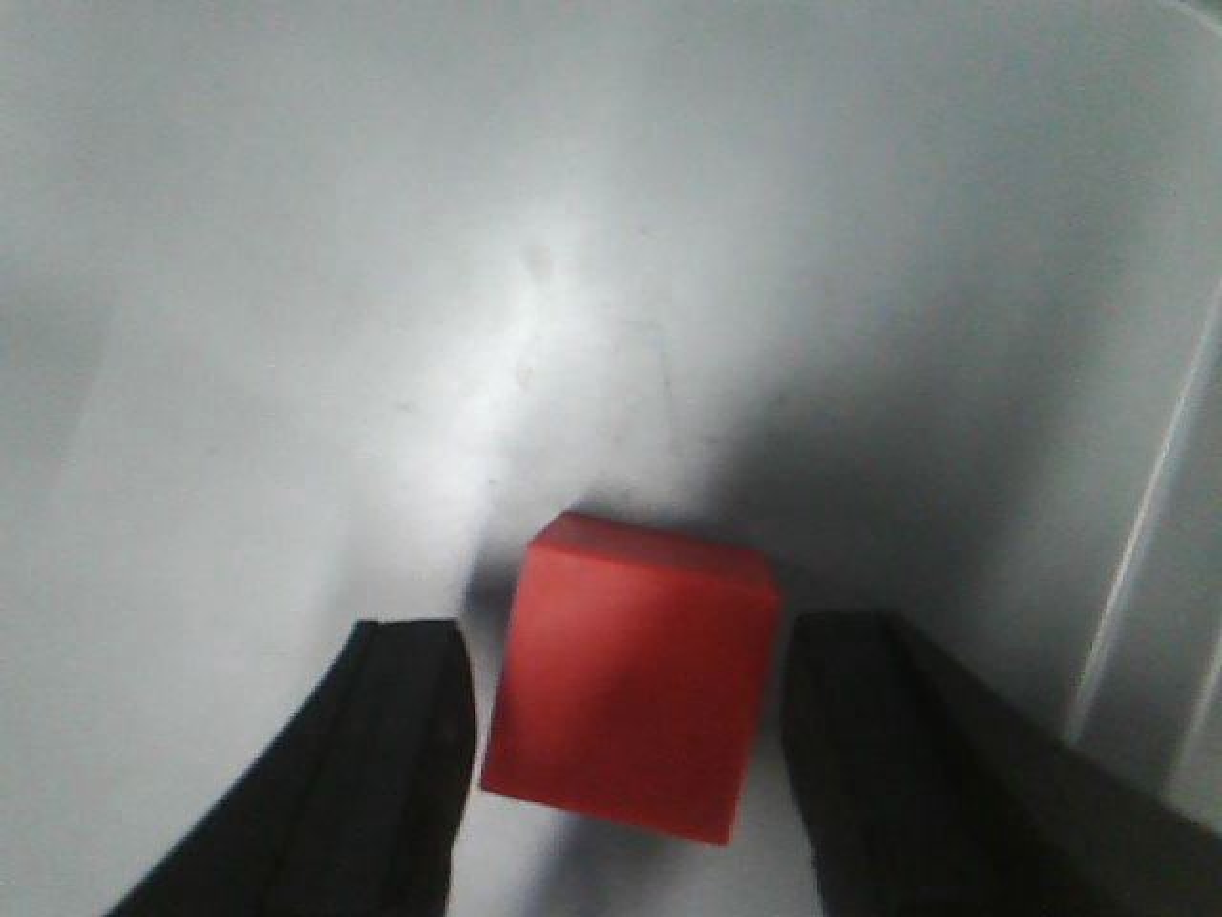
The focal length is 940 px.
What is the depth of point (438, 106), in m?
0.163
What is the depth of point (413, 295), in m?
0.166
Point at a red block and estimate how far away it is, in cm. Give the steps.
Position in the image: (642, 629)
Endpoints: (506, 648), (758, 702)
Apparent size = sqrt((758 - 506)^2 + (702 - 648)^2) = 258 px
Real size ≈ 3.4 cm
Depth = focal length * real size / apparent size = 940 * 3.4 / 258 = 12.4 cm
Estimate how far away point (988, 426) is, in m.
0.156
